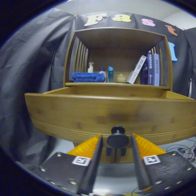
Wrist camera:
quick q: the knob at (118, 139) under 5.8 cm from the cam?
No
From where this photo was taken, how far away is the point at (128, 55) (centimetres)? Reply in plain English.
Looks like 67.9 cm.
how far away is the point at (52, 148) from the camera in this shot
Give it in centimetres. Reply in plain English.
About 50.6 cm.
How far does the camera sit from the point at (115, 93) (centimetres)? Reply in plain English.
Somewhere near 42.3 cm.
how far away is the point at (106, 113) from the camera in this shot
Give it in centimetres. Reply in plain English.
Estimated at 16.4 cm.
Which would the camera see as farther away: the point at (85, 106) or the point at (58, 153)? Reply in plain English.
The point at (85, 106) lies farther out.
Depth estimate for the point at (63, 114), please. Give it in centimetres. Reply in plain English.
I'd say 18.8 cm.
